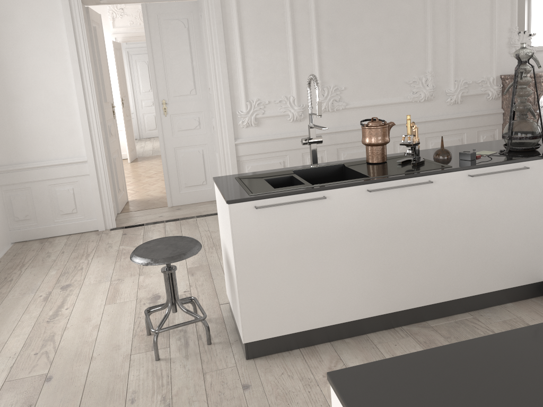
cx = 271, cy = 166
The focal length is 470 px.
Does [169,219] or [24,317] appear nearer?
[24,317]

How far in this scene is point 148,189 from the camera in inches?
271

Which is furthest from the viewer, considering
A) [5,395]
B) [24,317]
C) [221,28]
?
[221,28]

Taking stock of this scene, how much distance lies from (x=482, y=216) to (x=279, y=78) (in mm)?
3081

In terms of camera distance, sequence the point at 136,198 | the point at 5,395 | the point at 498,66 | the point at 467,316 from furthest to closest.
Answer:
the point at 136,198 > the point at 498,66 > the point at 467,316 > the point at 5,395

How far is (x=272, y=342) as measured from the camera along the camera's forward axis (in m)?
2.52

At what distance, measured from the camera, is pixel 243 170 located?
210 inches

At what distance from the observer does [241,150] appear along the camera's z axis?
17.3ft

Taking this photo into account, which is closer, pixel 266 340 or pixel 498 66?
pixel 266 340

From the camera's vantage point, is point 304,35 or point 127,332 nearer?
point 127,332

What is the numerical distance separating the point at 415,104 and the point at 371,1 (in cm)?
133

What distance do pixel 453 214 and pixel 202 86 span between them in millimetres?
3727

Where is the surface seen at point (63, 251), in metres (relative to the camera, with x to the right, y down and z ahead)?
(-1.99, 0.82, 4.48)

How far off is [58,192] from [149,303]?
226 cm

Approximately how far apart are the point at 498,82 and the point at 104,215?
16.4ft

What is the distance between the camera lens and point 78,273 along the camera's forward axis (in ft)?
12.8

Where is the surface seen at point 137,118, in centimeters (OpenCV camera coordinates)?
(-391, -138, 1371)

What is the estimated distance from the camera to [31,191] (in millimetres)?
4853

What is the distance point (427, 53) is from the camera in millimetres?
5621

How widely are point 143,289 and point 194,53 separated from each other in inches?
121

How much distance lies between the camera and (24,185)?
15.8 ft

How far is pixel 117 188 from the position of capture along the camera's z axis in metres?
5.76

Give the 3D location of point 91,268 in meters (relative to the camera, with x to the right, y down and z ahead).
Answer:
(-1.53, 0.88, 3.99)
